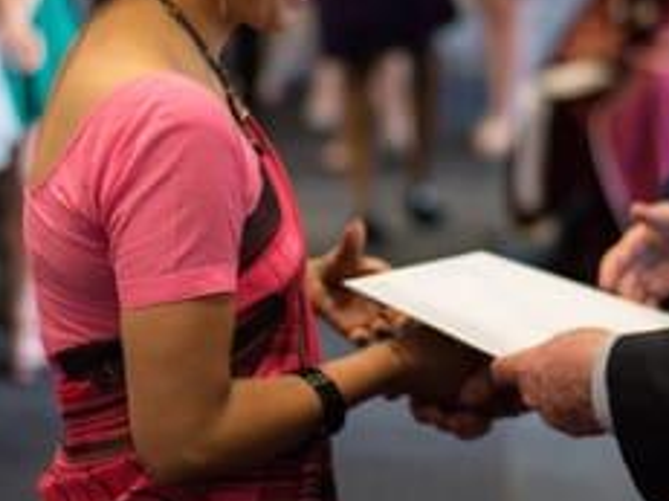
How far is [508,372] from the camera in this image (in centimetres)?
215

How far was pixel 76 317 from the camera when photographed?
2.15 m

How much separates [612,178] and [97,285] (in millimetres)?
4502

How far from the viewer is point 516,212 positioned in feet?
23.7

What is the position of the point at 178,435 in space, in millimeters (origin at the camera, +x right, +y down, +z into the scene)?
(-130, 155, 2072)

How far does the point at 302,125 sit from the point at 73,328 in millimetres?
7452

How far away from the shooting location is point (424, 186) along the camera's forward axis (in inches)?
302

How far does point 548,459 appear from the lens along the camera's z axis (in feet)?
18.2

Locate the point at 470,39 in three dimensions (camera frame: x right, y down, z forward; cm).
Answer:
(62, -96, 1118)

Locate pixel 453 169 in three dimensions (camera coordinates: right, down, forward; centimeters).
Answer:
(42, -29, 867)

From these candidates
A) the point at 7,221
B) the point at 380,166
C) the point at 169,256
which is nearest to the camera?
the point at 169,256

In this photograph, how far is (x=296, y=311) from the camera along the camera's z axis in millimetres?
2220

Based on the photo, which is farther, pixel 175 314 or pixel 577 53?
pixel 577 53

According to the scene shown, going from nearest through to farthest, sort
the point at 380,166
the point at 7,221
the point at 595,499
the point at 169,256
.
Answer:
the point at 169,256 → the point at 595,499 → the point at 7,221 → the point at 380,166

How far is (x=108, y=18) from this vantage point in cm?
215

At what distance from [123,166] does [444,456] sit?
11.5 feet

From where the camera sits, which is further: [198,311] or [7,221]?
[7,221]

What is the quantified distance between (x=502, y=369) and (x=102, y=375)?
0.35 m

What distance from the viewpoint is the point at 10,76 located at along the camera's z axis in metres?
5.57

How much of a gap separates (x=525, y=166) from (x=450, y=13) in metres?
0.60

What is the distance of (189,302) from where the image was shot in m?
2.03

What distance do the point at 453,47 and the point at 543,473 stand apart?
5895mm
